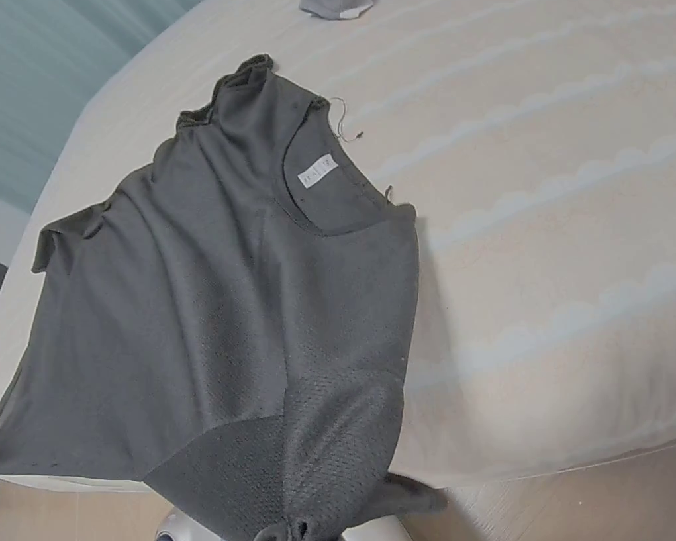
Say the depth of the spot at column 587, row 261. I'd estimate 16.6 cm.
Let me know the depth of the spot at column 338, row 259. I'd say 21.8 cm.
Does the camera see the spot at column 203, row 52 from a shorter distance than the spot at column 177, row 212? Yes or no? No.
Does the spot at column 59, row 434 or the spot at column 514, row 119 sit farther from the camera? I'd go with the spot at column 59, row 434.
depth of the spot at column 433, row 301 About 19.3 cm from the camera.
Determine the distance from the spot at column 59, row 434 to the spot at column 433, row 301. Straight line: 39.9 cm.
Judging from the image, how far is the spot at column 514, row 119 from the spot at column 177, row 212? Roughly 32.4 cm.
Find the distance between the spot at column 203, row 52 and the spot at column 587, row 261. Close to 73.7 cm.
